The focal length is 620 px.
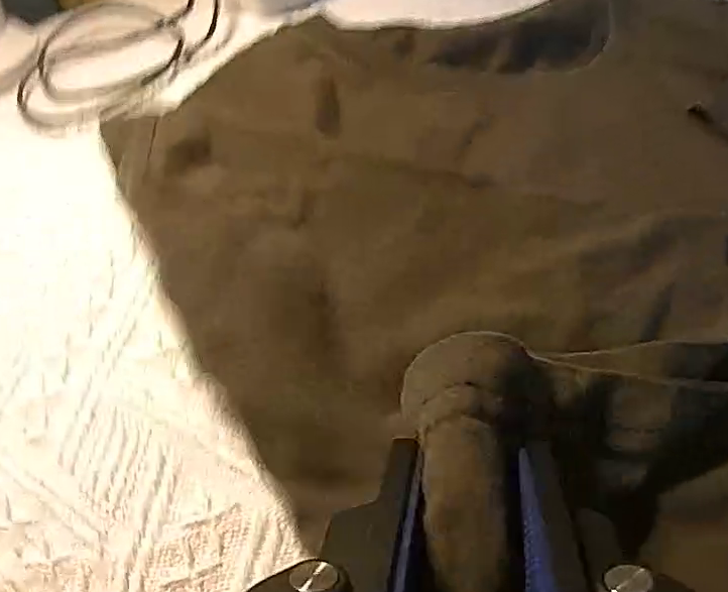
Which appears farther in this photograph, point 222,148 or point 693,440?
point 222,148

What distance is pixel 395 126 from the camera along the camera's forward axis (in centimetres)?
23.6

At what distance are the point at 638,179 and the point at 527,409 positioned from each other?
0.141 metres

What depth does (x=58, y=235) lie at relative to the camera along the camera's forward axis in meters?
0.213

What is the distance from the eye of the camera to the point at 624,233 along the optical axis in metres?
0.193

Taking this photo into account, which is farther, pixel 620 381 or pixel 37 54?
pixel 37 54

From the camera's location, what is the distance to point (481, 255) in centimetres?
19.4

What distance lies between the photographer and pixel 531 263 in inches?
7.42

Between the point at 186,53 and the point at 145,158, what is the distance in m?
0.105

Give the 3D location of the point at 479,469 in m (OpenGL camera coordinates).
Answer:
(0.020, -0.031, -0.104)

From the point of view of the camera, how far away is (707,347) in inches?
6.14

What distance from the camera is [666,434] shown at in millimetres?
143

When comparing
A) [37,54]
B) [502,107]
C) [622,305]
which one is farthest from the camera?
[37,54]

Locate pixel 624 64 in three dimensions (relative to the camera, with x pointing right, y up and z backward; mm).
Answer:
(125, 117, -271)

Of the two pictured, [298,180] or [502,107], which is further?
[502,107]

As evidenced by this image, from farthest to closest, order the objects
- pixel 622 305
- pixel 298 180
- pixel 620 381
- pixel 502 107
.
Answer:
pixel 502 107, pixel 298 180, pixel 622 305, pixel 620 381

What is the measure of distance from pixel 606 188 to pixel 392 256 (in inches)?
3.54

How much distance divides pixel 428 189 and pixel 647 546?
0.136 m

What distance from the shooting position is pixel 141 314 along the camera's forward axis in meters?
0.191

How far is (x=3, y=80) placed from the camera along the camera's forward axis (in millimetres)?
277

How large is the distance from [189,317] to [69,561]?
0.077 metres

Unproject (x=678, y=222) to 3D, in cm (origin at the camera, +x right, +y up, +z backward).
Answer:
(11.0, 2.7, -19.6)

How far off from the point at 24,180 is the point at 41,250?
0.048 meters
